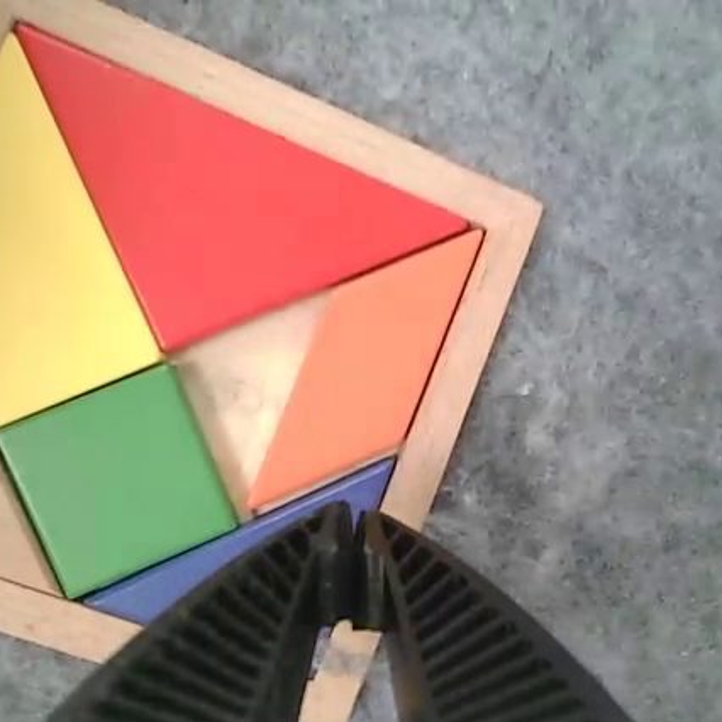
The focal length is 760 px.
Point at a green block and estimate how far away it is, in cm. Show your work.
Location: (112, 470)
Edges: (31, 517), (203, 441)
Size in pixels = √((203 − 31)² + (517 − 441)²) = 188 px
Real size ≈ 3.5 cm
Distance from the camera = focal length × real size / size in pixels = 760 × 3.5 / 188 = 14.1 cm
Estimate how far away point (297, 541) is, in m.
0.122
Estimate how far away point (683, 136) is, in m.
0.179
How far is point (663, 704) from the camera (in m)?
0.178
